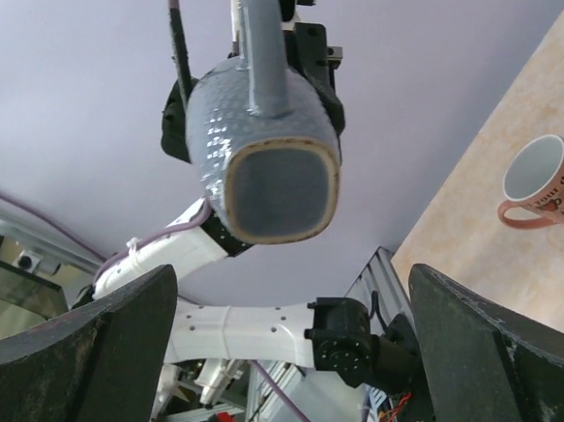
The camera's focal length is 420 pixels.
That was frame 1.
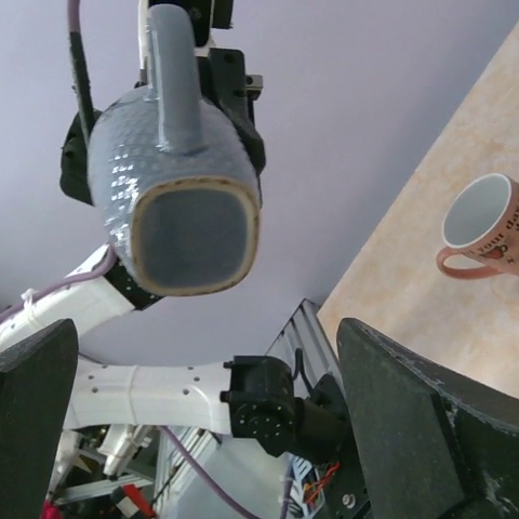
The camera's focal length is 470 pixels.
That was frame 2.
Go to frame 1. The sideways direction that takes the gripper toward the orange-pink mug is right.
